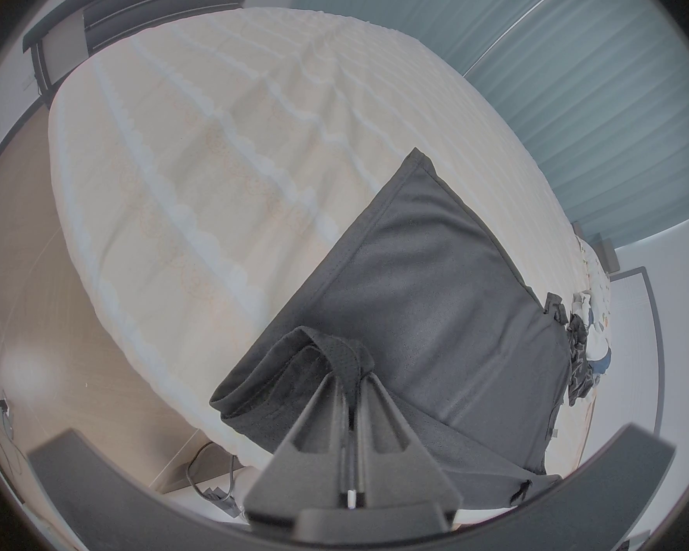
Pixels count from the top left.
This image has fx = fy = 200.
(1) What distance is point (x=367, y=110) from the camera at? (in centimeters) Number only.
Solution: 21.7
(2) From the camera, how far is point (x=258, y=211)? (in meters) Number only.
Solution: 0.136
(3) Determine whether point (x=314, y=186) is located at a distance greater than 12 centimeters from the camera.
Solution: Yep
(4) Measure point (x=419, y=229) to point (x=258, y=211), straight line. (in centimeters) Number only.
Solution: 14.4
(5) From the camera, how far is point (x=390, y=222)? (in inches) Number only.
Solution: 6.9
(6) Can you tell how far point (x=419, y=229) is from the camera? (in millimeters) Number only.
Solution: 186
